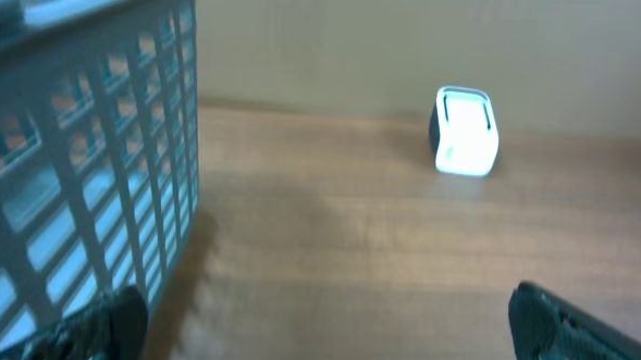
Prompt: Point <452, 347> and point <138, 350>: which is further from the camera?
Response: point <452, 347>

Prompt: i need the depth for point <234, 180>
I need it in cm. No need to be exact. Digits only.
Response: 49

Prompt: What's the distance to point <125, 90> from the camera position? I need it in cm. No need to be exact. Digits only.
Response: 19

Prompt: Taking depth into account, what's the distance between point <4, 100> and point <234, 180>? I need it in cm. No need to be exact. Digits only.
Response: 37

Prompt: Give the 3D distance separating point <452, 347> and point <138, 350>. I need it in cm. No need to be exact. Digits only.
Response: 31

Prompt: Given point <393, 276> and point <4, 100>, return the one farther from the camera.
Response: point <393, 276>

